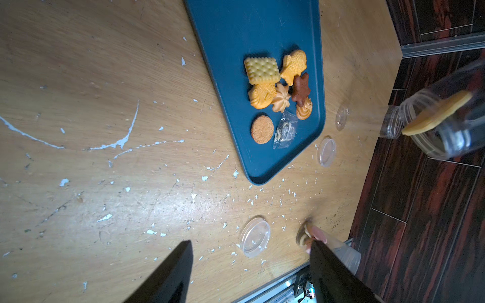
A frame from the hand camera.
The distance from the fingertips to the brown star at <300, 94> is twenty-five centimetres.
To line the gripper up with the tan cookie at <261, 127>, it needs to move two centimetres right.
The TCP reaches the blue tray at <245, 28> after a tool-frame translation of zero centimetres left, twelve centimetres up and twenty centimetres forward.
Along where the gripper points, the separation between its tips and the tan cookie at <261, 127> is nineteen centimetres.
